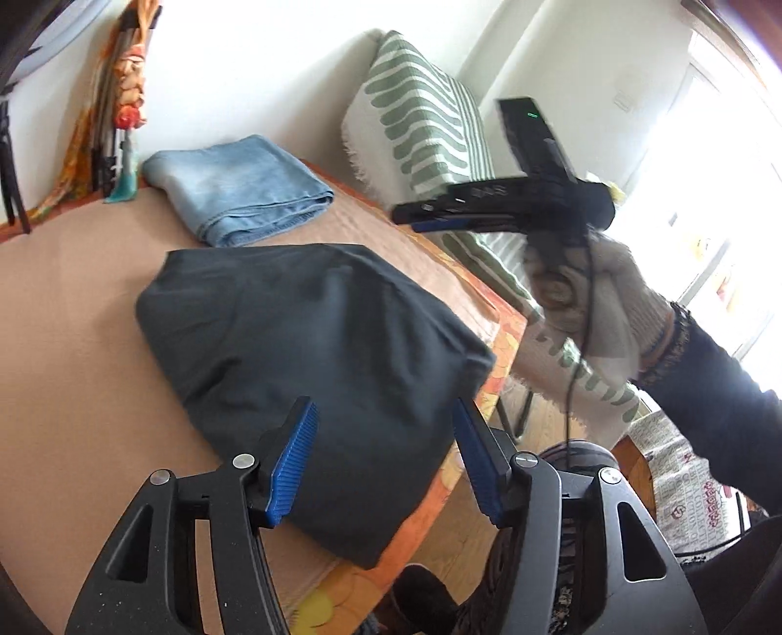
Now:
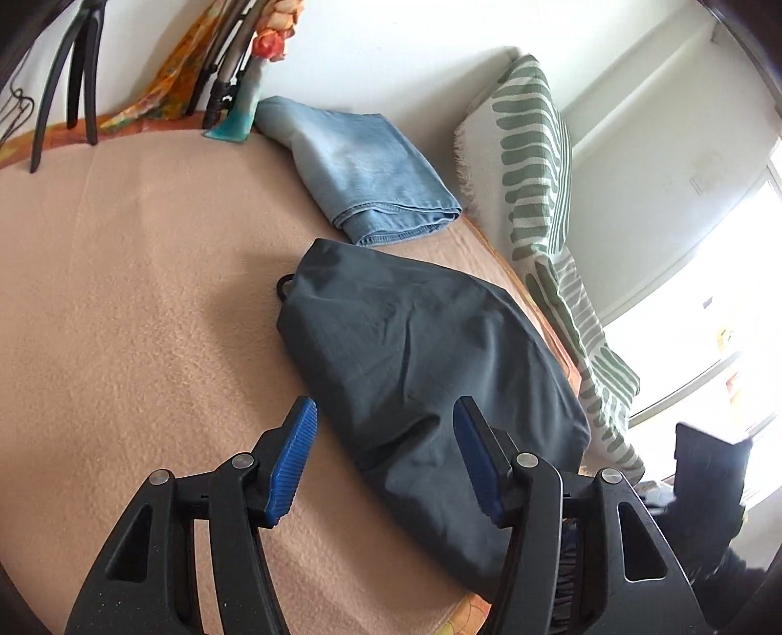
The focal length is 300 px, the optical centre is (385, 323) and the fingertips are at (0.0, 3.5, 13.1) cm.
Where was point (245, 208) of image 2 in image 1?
[130, 247]
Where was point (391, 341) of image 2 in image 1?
[218, 312]
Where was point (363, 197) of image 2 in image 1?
[218, 209]
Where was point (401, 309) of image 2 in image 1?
[233, 285]
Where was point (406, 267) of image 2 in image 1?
[256, 254]
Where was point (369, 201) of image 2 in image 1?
[223, 210]
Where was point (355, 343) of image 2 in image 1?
[185, 317]
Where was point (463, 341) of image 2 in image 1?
[297, 298]
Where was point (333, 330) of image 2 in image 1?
[169, 314]
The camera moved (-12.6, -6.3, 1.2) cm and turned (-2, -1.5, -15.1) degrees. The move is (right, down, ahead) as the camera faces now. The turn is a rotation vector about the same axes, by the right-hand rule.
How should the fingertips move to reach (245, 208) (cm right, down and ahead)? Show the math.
In image 1: (130, 247)
Lens distortion: too large to triangulate
Depth ≈ 22.9 cm
Right of the camera ≈ -12.3 cm
Down from the camera ≈ -10.1 cm
Offset = (right, down, depth) - fingertips = (-12.3, -10.1, 22.9) - (0.0, 3.5, 13.1) = (-12.3, -13.6, 9.8) cm
Would the fingertips close on that exact spot? no
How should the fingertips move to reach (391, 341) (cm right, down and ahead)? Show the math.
In image 1: (218, 312)
Lens distortion: too large to triangulate
Depth ≈ 20.5 cm
Right of the camera = (x - centre x) · depth / focal length = (391 - 385) · 20.5 / 300 = 0.4 cm
Down from the camera = (y - centre y) · depth / focal length = (341 - 323) · 20.5 / 300 = 1.2 cm
Offset = (right, down, depth) - fingertips = (0.4, 1.2, 20.5) - (0.0, 3.5, 13.1) = (0.4, -2.3, 7.4) cm
Would the fingertips close on that exact spot? no
